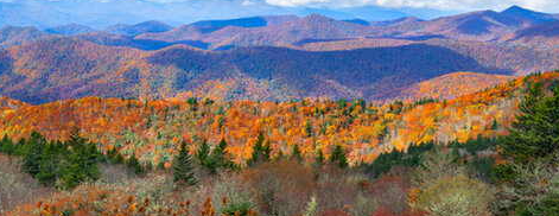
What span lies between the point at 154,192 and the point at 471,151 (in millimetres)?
60856

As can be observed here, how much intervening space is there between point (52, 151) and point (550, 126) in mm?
47573

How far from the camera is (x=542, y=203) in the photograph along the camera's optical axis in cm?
2826

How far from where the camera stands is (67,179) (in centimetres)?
4162

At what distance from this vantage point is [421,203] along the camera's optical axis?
108 feet

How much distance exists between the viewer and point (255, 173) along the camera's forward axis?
137 ft

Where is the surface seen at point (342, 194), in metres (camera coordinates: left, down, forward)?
(-4.54, 6.54, 36.41)

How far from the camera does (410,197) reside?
38645mm

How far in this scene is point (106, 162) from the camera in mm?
54710

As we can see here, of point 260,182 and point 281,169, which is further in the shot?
point 281,169

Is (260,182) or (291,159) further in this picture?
(291,159)

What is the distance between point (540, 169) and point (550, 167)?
1100mm

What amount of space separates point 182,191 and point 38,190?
17.9 metres

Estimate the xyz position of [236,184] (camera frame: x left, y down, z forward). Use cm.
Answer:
(318, 550, 3346)

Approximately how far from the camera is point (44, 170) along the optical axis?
4767cm

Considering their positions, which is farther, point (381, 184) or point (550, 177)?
point (381, 184)

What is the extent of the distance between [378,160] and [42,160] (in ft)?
159

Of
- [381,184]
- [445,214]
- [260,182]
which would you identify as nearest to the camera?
[445,214]

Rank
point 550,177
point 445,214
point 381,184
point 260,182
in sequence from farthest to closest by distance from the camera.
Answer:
point 381,184, point 260,182, point 550,177, point 445,214

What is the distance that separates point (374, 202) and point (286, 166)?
15.2 metres

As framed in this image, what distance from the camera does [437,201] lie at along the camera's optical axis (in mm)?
29037

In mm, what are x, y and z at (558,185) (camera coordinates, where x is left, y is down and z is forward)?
(-14974, 4306, 28013)

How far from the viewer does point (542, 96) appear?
129ft
